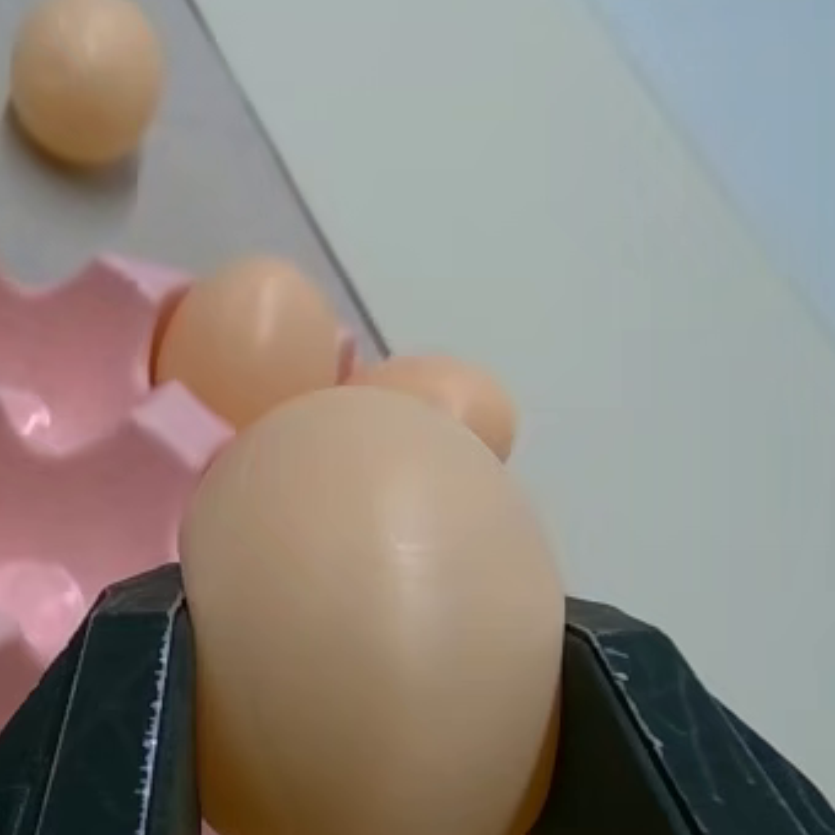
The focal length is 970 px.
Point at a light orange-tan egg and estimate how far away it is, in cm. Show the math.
Position in the image: (254, 332)
Edges: (161, 380), (326, 303)
Apparent size = sqrt((326 - 161)^2 + (380 - 303)^2) = 182 px
True size ≈ 4.1 cm
Depth = focal length * true size / apparent size = 970 * 4.1 / 182 = 21.9 cm
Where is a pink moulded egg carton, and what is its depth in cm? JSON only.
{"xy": [62, 465], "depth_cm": 18.3}
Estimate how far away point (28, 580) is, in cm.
17.6
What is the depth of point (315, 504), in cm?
8.2
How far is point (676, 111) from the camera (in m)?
0.577
